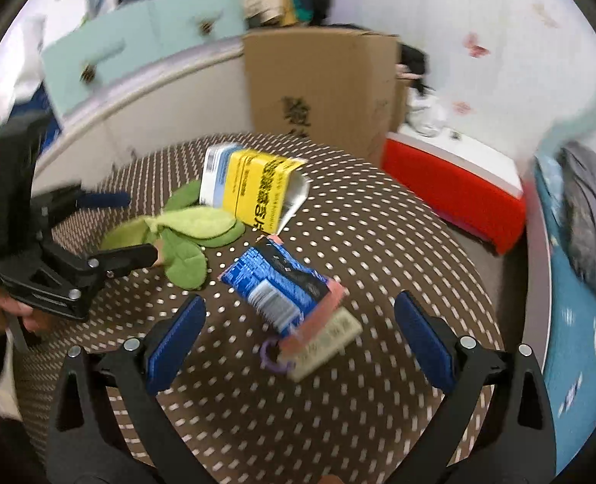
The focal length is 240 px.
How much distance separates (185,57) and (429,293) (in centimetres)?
90.7

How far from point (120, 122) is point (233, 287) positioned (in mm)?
624

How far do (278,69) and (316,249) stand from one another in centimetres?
66.3

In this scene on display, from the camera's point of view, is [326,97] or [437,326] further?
[326,97]

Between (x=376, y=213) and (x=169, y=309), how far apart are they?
0.19 metres

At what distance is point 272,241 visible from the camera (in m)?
0.17

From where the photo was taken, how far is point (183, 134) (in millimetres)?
633

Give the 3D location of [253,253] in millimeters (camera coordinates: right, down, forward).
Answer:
(-31, 8, 161)

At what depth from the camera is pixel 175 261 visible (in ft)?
0.56

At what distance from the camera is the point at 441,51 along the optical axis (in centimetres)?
67.6

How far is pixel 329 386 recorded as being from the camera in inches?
4.82

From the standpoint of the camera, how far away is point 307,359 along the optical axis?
133mm

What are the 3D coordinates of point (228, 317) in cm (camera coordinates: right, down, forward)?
(-4.8, 5.2, 15.2)

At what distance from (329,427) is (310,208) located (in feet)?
0.57

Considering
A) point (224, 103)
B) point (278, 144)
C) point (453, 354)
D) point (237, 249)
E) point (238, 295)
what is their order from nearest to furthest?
point (453, 354) < point (238, 295) < point (237, 249) < point (278, 144) < point (224, 103)

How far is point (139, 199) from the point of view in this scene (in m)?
0.24

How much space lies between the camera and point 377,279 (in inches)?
6.47

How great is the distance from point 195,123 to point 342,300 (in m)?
0.74

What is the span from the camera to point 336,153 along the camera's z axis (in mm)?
260

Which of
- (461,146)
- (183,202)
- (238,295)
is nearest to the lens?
(238,295)

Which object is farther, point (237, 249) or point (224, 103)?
point (224, 103)

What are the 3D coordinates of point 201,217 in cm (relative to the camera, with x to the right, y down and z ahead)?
(-8.1, -2.0, 18.7)

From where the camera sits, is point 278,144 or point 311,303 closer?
point 311,303
